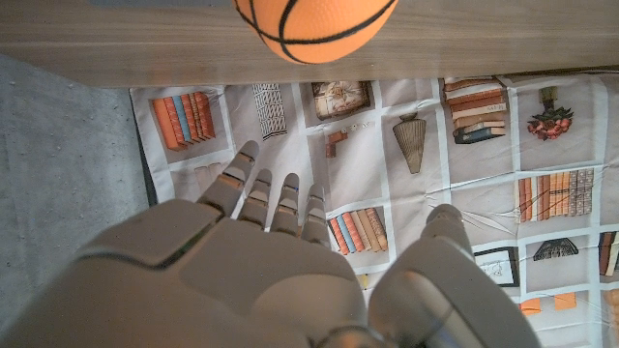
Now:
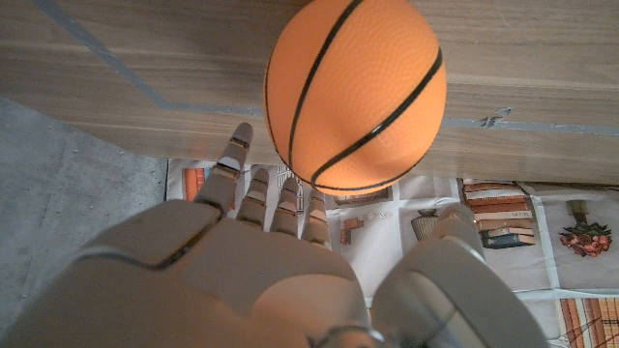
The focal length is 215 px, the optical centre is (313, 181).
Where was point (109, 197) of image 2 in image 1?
[75, 137]
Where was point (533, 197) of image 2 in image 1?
[509, 89]
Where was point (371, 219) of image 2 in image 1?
[354, 130]
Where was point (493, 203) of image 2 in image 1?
[471, 100]
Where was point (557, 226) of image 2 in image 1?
[527, 115]
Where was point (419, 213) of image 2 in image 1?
[400, 119]
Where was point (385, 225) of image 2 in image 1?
[368, 135]
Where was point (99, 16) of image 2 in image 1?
out of view
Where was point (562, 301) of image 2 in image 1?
[520, 181]
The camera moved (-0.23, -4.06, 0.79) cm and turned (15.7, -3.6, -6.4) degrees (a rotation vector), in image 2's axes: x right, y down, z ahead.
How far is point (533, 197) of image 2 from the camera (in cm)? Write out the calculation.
In image 1: (509, 89)
Lens distortion: small, but non-square pixels can throw off triangulation
Depth by eye ≈ 49.6 cm
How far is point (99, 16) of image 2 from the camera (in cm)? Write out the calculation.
In image 1: out of view, so can't triangulate
Depth by eye ≈ 16.3 cm
